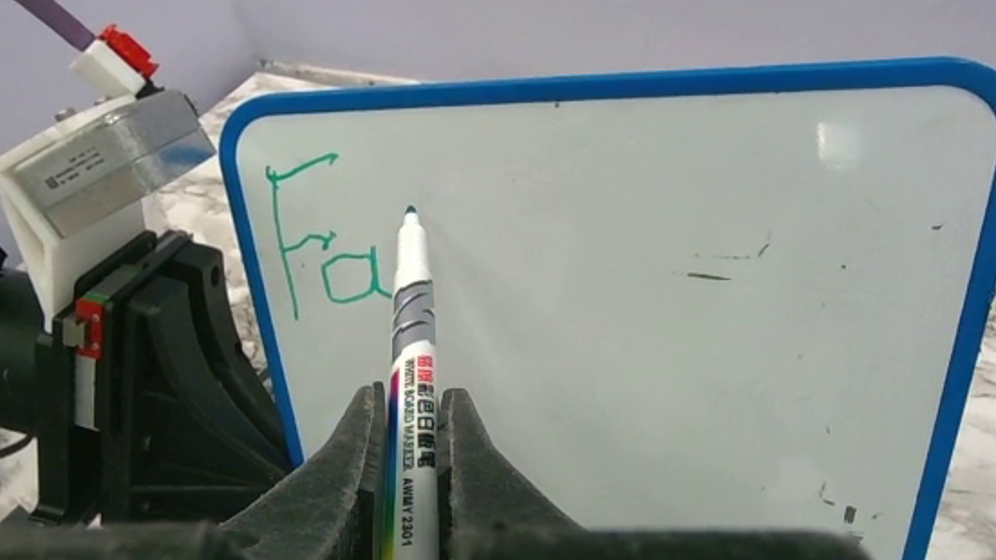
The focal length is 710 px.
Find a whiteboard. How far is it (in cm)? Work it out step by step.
Pixel: (713, 280)
Edges: (223, 163), (979, 344)
Size in pixels = √((979 − 223)² + (344 − 163)²) = 777 px
Actual size ≈ 21.4 cm
Depth = focal length × actual size / size in pixels = 710 × 21.4 / 777 = 19.6 cm
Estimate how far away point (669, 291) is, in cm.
19.5
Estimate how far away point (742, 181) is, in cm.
17.6
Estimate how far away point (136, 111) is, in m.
0.192
